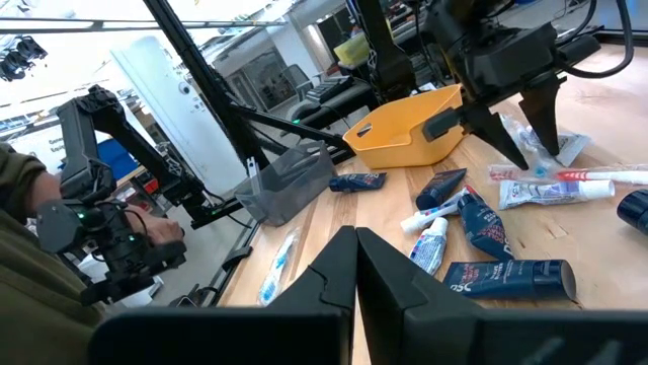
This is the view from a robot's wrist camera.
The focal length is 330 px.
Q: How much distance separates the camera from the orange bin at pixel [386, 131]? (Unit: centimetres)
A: Somewhere near 70cm.
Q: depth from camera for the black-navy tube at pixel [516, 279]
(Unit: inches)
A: Roughly 10in.
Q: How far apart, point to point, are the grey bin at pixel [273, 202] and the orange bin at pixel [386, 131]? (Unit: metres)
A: Estimated: 0.28m.
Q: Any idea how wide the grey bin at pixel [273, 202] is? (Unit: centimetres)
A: Just about 20cm.
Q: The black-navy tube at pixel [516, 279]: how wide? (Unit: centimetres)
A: Somewhere near 3cm.
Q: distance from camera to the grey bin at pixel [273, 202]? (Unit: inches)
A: Its depth is about 25in.
